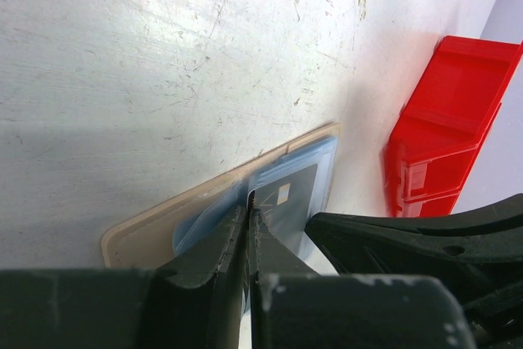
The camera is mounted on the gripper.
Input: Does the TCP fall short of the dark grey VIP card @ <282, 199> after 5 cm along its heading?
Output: No.
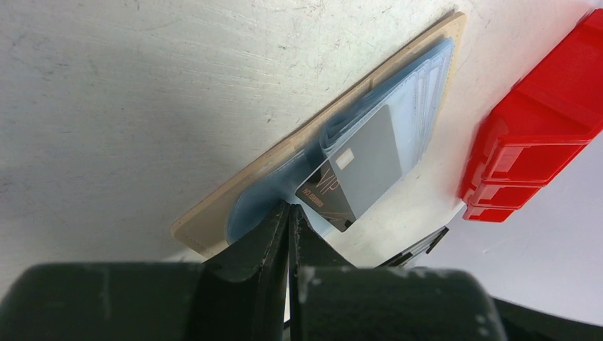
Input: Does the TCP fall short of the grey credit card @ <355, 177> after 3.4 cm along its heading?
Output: No.
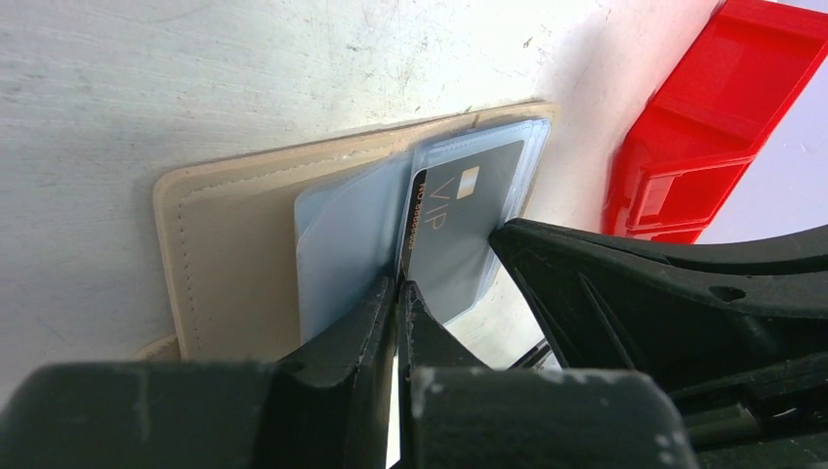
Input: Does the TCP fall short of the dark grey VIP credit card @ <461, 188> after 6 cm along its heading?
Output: No.
